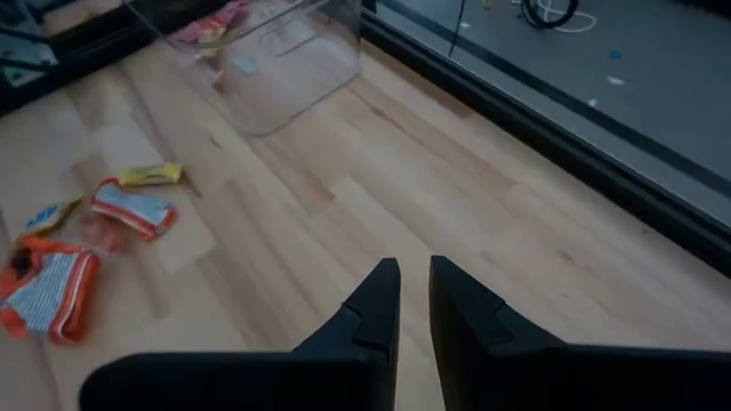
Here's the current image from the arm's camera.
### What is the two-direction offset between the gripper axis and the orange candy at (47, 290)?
left by 23.7 centimeters and down by 9.0 centimeters

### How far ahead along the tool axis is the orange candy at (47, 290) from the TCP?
12.5 centimeters

